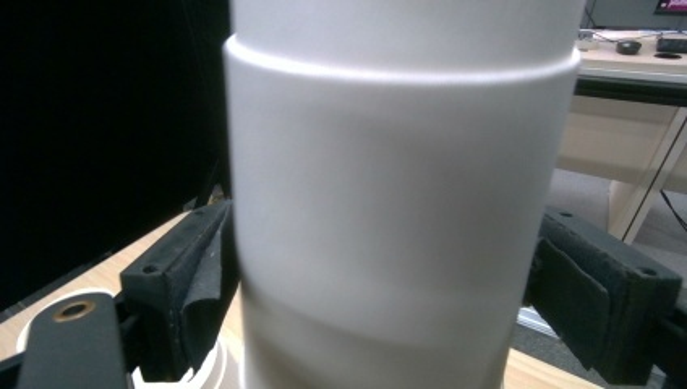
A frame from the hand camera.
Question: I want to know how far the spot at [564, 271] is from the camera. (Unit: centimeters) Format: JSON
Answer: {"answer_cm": 7.5}

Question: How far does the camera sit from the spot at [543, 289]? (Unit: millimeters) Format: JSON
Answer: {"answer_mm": 82}

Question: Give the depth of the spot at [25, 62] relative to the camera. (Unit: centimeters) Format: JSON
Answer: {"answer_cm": 71.8}

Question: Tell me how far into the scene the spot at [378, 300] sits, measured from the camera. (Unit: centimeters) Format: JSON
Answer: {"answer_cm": 6.4}

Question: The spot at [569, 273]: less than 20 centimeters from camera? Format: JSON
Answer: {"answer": true}

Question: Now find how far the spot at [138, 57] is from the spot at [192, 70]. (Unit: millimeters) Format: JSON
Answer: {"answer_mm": 167}

